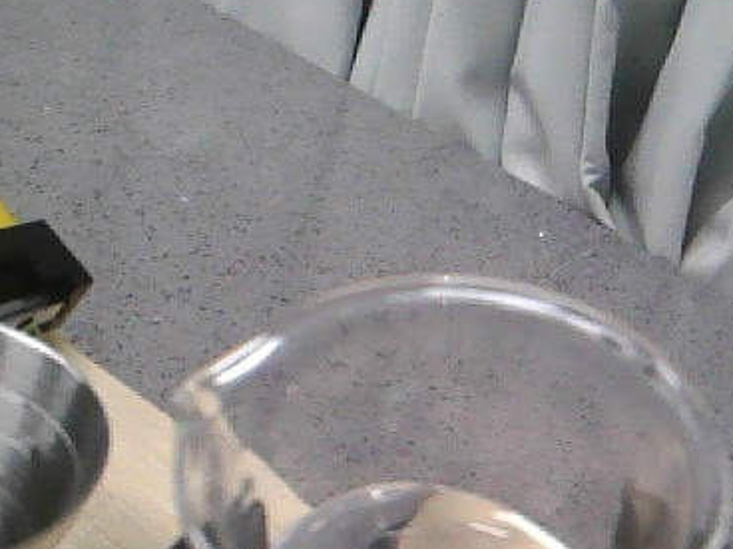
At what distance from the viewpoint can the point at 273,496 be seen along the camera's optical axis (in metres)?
0.117

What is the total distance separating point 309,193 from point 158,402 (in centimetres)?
17.9

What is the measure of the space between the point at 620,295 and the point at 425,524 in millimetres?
396

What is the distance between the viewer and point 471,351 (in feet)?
0.371

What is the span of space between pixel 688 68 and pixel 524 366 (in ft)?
1.393

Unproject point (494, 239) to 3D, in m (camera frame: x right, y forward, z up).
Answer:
(0.069, 0.521, 0.019)

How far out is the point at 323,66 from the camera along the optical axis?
0.648 m

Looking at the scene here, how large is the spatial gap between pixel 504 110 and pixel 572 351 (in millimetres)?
506

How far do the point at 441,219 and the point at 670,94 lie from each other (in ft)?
0.453

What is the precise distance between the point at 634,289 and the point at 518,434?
0.416 metres

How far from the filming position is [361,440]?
0.122 metres

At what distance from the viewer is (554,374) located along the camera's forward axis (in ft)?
0.363

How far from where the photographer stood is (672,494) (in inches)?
4.00

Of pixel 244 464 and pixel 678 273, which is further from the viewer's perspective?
pixel 678 273

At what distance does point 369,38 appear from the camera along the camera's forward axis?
0.629 metres

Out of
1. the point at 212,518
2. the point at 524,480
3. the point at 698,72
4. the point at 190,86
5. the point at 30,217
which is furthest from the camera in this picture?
the point at 190,86

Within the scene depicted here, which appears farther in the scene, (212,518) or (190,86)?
(190,86)

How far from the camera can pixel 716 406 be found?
0.447m

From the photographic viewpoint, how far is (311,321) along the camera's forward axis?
108 mm

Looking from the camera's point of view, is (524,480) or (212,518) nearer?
(212,518)

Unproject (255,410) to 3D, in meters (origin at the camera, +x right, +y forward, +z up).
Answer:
(-0.012, 0.111, -0.015)

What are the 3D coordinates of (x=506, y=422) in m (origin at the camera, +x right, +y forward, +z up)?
(0.017, 0.119, -0.018)

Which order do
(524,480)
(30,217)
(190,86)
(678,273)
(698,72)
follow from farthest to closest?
(190,86) > (678,273) > (698,72) > (30,217) > (524,480)
